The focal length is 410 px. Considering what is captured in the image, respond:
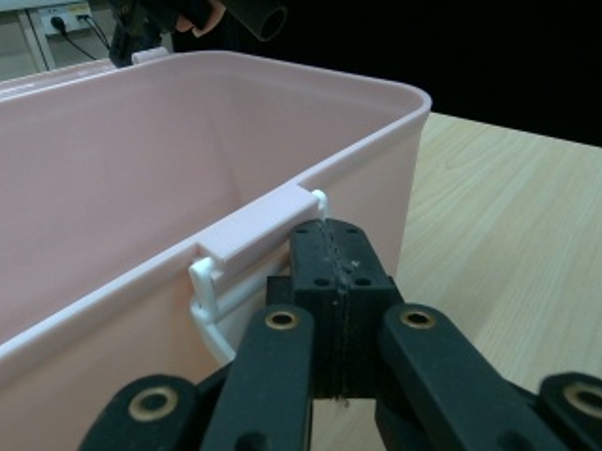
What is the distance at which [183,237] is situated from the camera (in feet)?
0.95

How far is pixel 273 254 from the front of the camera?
88mm

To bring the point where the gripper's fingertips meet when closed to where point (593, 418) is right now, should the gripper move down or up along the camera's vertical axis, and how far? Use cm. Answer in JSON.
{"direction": "down", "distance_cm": 1.7}

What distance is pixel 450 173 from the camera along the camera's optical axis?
37.7 centimetres

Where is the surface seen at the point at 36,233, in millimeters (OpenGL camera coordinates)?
(-138, -4, -209)

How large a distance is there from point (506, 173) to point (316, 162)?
23.0 centimetres

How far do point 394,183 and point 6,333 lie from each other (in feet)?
0.70

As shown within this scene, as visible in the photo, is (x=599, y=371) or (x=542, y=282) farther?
(x=542, y=282)

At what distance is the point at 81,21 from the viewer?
1334 millimetres

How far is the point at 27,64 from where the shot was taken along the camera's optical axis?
1.29 m

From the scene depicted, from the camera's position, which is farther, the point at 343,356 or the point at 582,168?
the point at 582,168

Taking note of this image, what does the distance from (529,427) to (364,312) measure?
0.03 metres

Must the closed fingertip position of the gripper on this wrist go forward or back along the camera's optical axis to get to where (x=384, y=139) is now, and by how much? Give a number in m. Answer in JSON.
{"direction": "forward", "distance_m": 0.025}

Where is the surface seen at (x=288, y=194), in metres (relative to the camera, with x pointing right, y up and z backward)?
(-0.003, 0.007, -0.090)

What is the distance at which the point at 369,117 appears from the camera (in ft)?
0.63

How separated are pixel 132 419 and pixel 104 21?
1.65 m

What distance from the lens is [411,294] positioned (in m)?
0.25

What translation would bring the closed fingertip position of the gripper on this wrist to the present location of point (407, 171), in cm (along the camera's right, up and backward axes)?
(3.6, 2.9, -5.1)

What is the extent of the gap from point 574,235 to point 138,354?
1.030ft

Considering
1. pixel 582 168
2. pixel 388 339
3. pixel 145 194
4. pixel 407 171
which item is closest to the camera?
pixel 388 339

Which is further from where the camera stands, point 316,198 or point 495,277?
point 495,277

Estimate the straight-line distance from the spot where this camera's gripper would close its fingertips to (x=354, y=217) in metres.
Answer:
0.03

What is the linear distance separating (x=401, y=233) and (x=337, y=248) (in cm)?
11.2

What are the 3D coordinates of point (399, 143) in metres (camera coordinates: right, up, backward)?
(0.036, 0.030, -0.148)

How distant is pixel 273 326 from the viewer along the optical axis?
68 mm

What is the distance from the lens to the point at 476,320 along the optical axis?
23.6cm

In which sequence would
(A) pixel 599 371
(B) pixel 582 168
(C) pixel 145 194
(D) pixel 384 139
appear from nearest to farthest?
(D) pixel 384 139 < (A) pixel 599 371 < (C) pixel 145 194 < (B) pixel 582 168
